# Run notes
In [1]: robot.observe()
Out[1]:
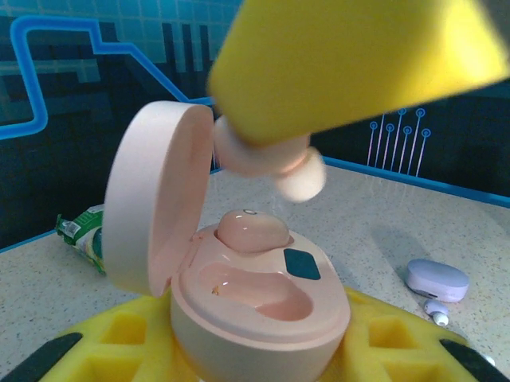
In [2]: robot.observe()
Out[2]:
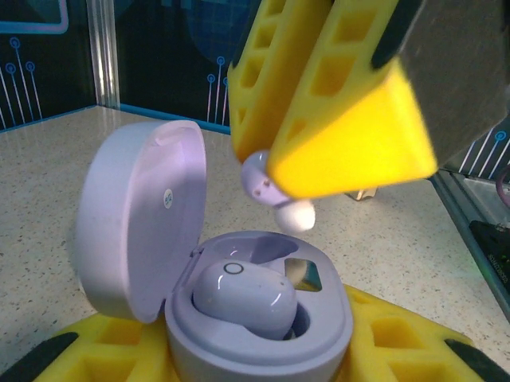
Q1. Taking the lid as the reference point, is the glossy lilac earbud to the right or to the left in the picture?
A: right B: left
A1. A

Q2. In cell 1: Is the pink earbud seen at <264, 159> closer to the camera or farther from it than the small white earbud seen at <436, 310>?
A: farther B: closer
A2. B

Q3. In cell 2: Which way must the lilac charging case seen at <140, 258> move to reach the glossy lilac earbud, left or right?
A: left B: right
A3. B

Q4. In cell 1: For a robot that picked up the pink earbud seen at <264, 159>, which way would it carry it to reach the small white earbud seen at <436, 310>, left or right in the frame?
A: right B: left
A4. A

